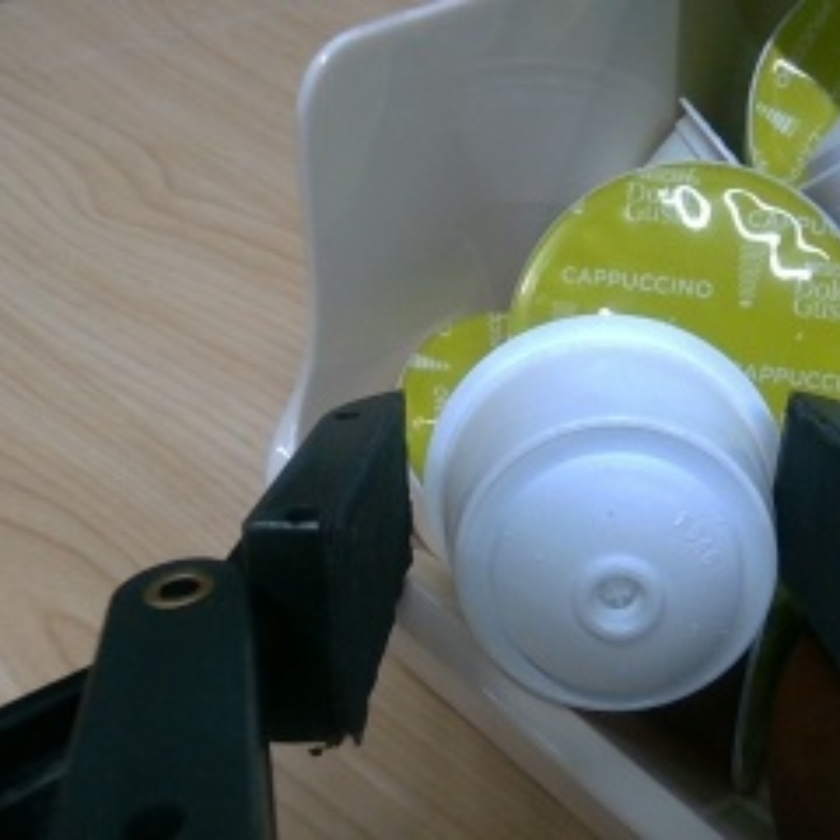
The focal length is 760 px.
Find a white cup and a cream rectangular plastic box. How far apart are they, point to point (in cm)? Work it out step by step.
White cup: pixel (603, 446), depth ≈ 8.3 cm
Cream rectangular plastic box: pixel (484, 103), depth ≈ 11.8 cm
Gap across the image ≈ 5.4 cm
Depth gap = 11.8 − 8.3 = 3.5 cm
Total distance = √(gap across the image² + depth gap²) = √(5.4² + 3.5²) = 6.4 cm
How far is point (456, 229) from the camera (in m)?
0.13
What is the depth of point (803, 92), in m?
0.14
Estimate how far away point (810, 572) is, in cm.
8.2
